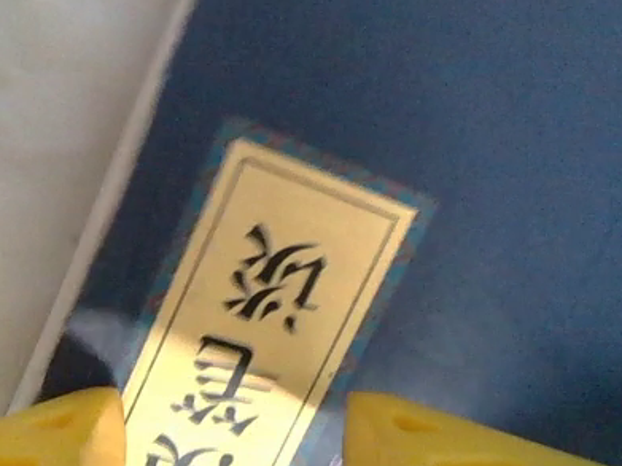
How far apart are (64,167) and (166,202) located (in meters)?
0.017

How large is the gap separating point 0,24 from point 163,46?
0.073 ft

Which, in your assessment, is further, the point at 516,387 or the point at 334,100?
the point at 516,387

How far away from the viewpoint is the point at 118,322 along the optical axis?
9.0 cm

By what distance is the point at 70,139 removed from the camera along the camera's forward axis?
8.7 cm

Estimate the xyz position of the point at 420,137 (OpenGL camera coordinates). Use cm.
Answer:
(1.6, 1.4, -9.4)

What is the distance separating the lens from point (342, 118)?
0.091 m

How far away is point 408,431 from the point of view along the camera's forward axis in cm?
8.0

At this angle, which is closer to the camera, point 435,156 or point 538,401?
point 435,156

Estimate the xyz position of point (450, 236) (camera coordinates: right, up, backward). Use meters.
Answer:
(0.021, 0.000, -0.100)

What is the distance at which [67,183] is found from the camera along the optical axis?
0.295ft

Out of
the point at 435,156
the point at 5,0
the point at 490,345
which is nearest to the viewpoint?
the point at 5,0

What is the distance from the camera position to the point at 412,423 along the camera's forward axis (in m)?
0.084

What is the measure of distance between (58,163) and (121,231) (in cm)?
1.4

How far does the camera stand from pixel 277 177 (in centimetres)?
9.0

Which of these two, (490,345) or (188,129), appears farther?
(490,345)

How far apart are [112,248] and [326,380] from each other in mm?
39

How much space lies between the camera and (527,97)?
97 mm

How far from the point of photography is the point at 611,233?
0.363ft

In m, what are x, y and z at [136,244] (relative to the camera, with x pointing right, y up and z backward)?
(-0.025, -0.002, -0.088)

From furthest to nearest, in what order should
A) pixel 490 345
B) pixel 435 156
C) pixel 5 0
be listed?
pixel 490 345, pixel 435 156, pixel 5 0

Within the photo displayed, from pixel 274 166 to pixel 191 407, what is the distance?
1.54 inches
